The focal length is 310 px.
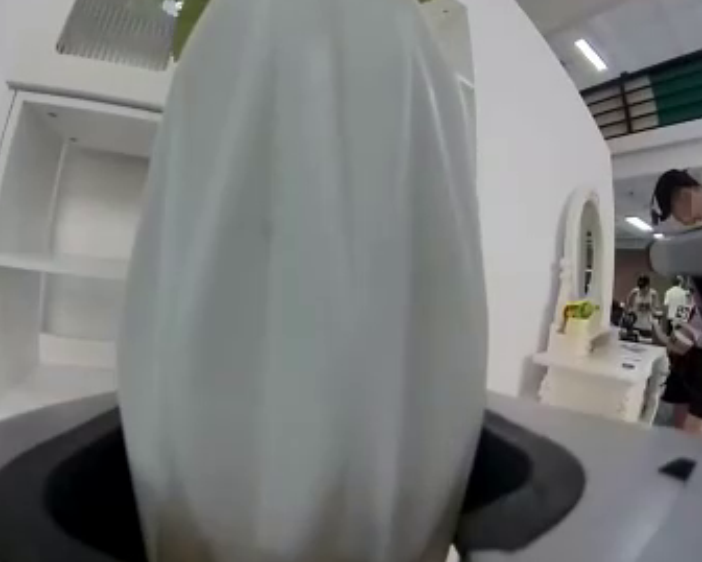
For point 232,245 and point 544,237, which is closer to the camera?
point 232,245

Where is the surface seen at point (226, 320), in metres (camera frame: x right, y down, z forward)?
(-0.027, 0.009, 0.067)

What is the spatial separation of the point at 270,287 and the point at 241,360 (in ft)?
0.061

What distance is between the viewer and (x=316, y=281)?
0.227ft

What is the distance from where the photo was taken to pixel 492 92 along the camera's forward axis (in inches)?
43.06

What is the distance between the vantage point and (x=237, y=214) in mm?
64

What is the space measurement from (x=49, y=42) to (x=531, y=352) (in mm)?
1806

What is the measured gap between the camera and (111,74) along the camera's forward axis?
30.5 cm

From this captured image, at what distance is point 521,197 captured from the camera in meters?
1.220

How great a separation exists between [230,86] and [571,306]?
5.453 feet

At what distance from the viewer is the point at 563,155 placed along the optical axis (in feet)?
4.832

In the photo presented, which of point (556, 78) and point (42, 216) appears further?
point (556, 78)

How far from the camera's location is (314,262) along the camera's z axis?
69 mm

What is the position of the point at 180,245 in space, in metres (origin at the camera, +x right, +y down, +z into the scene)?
(-0.038, -0.007, 0.064)

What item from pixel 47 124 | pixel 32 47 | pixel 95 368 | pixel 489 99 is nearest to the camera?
pixel 32 47

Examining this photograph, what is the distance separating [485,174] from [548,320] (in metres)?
0.815

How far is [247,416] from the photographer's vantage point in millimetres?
70

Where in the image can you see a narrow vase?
[303, 312]
